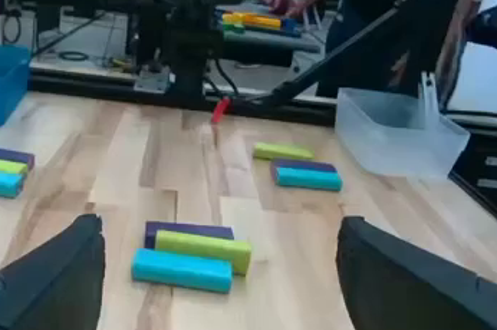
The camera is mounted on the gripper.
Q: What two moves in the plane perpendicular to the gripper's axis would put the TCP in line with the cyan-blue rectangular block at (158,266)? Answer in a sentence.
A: The gripper is lined up with the cyan-blue rectangular block at (158,266) once it moves 0.027 meters to the left and 0.142 meters down.
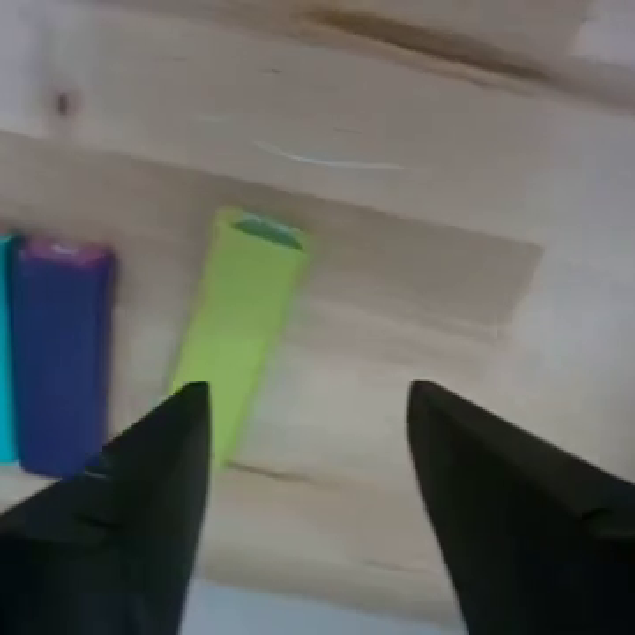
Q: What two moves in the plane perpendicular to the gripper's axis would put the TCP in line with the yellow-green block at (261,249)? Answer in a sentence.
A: The gripper is lined up with the yellow-green block once it moves 0.012 meters to the left and 0.021 meters up.
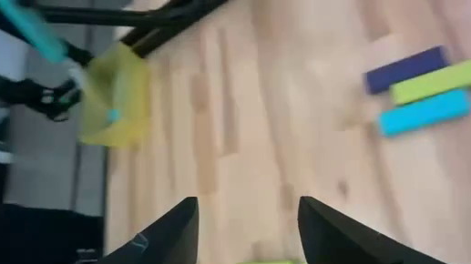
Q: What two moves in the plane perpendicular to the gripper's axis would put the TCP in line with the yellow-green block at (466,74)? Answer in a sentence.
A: The gripper is lined up with the yellow-green block at (466,74) once it moves 0.216 meters to the right and 0.035 meters up.
